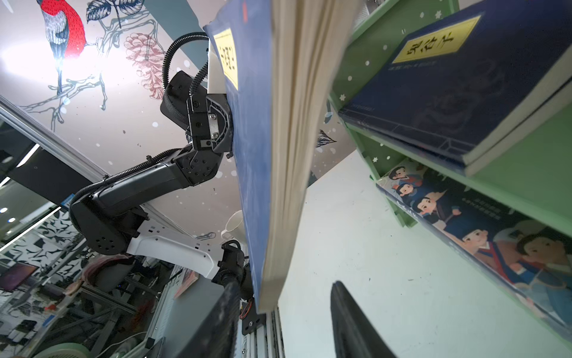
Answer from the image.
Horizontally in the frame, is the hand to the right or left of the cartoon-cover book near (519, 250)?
Left

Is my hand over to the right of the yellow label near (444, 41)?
Nope

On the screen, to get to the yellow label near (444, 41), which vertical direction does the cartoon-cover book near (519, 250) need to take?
Up

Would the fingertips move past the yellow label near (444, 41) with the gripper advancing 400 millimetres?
Yep

